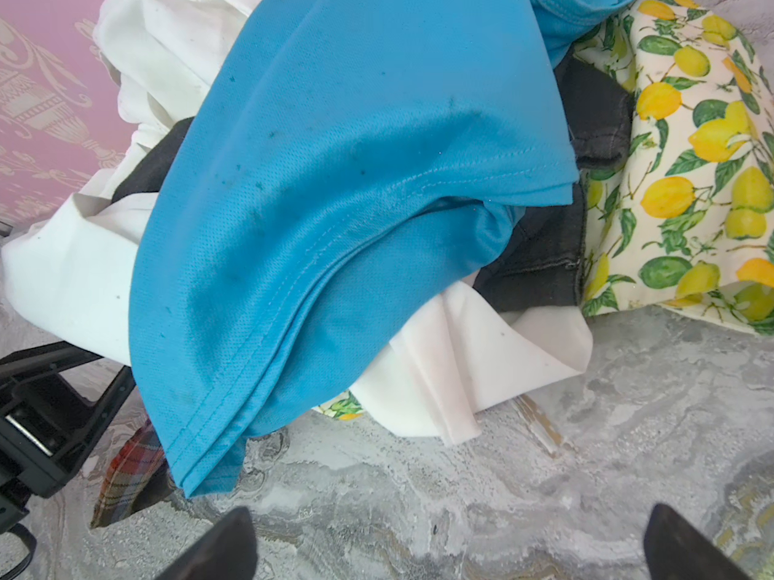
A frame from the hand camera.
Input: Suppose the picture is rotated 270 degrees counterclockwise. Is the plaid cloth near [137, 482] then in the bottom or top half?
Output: Top.
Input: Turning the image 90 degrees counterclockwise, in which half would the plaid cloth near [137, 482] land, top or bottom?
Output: Bottom.
